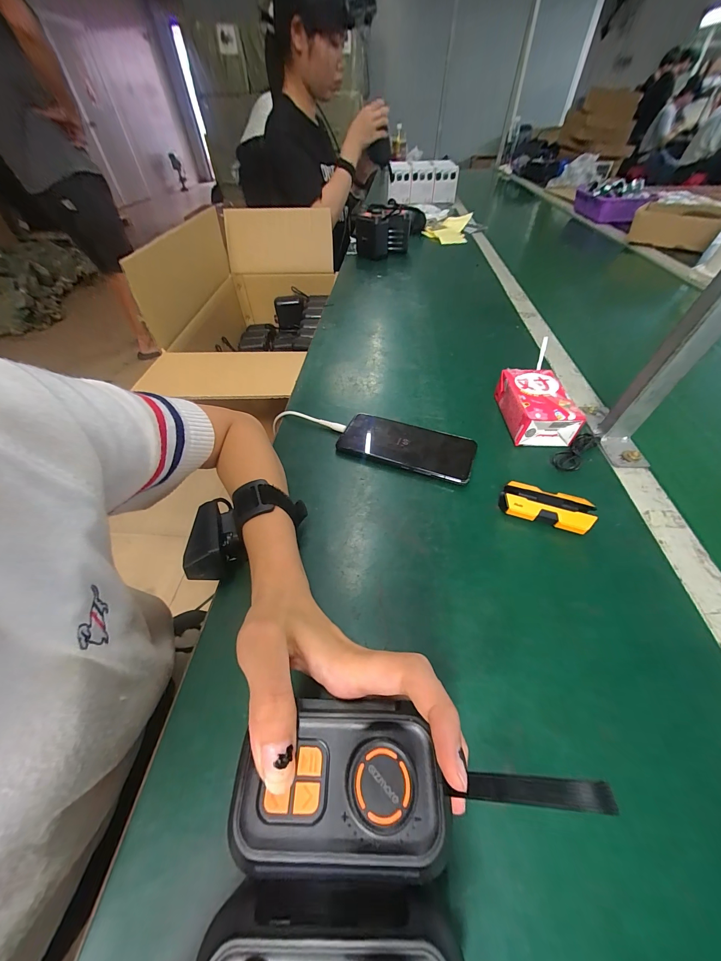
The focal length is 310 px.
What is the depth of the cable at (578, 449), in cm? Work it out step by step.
Edges: (556, 469), (597, 435)
Physical size across the line of sight ≈ 6.2 cm
Apparent size = √((597 - 556)² + (469 - 435)²) = 53 px
Depth = focal length · physical size / apparent size = 310 · 6.2 / 53 = 36.3 cm
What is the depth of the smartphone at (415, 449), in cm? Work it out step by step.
Edges: (342, 432), (473, 464)
Physical size across the line of sight ≈ 16.1 cm
Apparent size = √((473 - 342)² + (464 - 432)²) = 135 px
Depth = focal length · physical size / apparent size = 310 · 16.1 / 135 = 37.0 cm
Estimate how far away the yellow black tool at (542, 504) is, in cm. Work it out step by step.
Edges: (499, 494), (597, 520)
Physical size across the line of sight ≈ 9.9 cm
Apparent size = √((597 - 499)² + (520 - 494)²) = 101 px
Depth = focal length · physical size / apparent size = 310 · 9.9 / 101 = 30.4 cm
